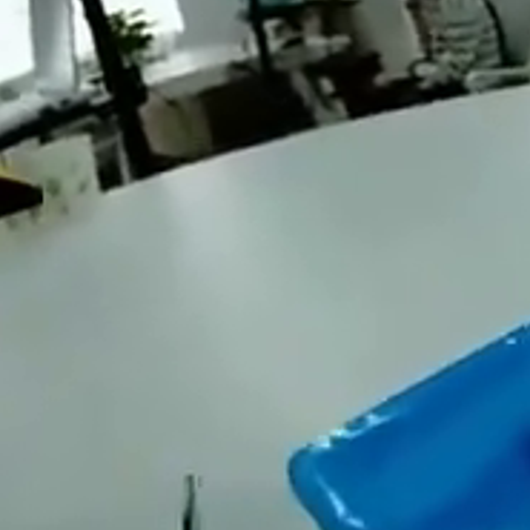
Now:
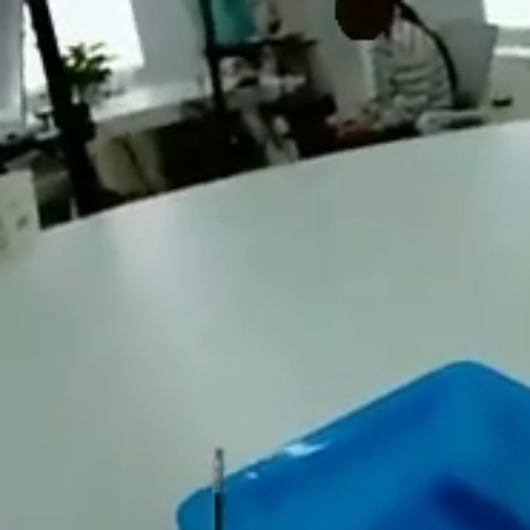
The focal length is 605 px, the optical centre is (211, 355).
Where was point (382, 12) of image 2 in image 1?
out of view
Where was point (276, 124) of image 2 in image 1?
[322, 85]
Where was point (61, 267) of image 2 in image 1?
[121, 230]
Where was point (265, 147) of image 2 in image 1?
[312, 108]
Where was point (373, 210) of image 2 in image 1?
[435, 167]
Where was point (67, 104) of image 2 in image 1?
[118, 68]
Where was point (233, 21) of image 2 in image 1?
out of view
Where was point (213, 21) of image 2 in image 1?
out of view
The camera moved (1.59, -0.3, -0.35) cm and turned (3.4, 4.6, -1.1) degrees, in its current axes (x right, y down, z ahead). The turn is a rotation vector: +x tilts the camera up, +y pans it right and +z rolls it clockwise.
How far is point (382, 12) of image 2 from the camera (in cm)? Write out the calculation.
Match in image 1: out of view, so can't triangulate
Depth by eye: about 174.6 cm
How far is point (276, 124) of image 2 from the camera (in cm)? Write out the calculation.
Match in image 1: (322, 85)
Lens distortion: too large to triangulate
Depth by eye: about 232.8 cm
